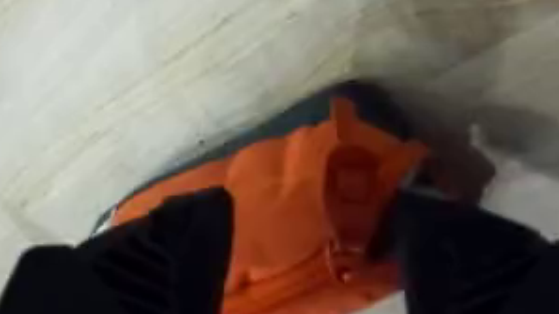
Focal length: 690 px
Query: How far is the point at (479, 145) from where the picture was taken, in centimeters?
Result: I'd estimate 24.4 centimeters.
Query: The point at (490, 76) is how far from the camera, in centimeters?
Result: Estimated at 23.0 centimeters.
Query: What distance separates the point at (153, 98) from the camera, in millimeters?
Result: Roughly 334 millimeters from the viewpoint.
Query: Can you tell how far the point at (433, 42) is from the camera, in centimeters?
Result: Somewhere near 23.6 centimeters.
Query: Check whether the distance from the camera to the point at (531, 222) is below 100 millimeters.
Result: No
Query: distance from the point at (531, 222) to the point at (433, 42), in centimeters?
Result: Somewhere around 7.5 centimeters.
